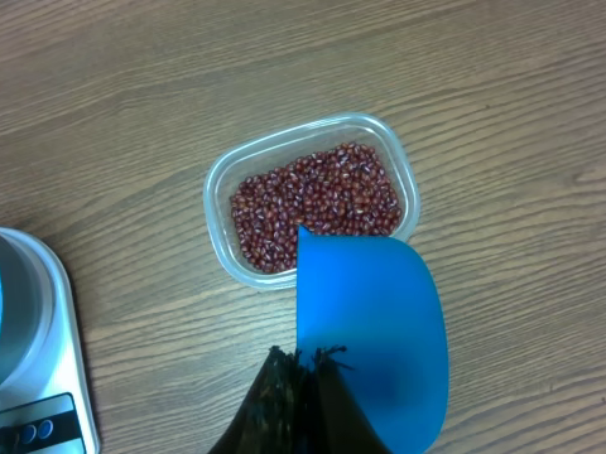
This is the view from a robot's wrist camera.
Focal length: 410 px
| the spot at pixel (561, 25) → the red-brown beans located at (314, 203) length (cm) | 32.1 |
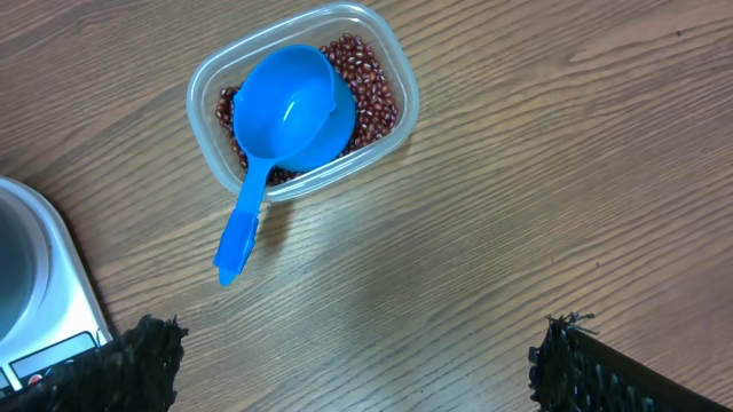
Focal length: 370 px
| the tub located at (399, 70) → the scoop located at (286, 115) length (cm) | 9.4 |
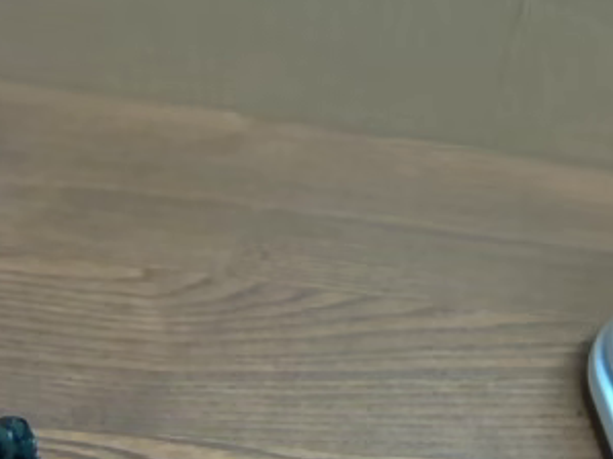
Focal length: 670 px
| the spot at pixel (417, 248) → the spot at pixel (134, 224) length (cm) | 18.7 |
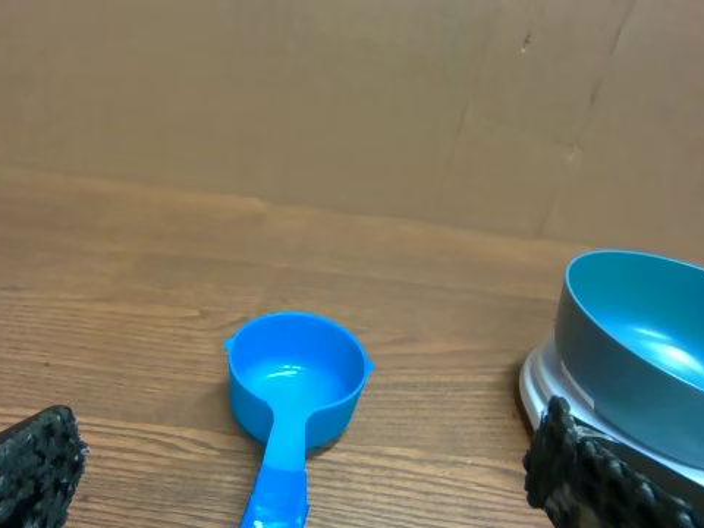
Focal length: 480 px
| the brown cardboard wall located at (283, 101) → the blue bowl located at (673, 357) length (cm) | 45.6 |
